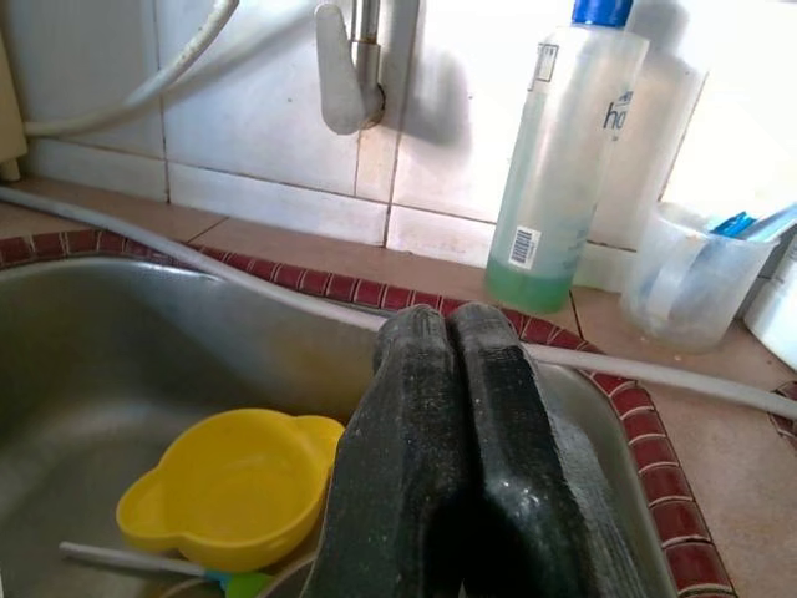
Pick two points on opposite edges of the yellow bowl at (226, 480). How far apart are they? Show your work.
Actual size: about 10.5 cm
Opposite edges: (204, 566), (245, 409)
Apparent size = sqrt((245 - 204)^2 + (566 - 409)^2) = 162 px
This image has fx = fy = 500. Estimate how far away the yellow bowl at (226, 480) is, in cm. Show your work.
Distance from the camera = focal length * actual size / apparent size = 500 * 10.5 / 162 = 32.4 cm
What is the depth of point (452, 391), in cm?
6.8
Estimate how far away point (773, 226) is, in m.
0.29
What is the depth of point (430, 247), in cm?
41.2
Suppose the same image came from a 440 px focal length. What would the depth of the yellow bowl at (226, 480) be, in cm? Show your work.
Distance from the camera = focal length * actual size / apparent size = 440 * 10.5 / 162 = 28.5 cm
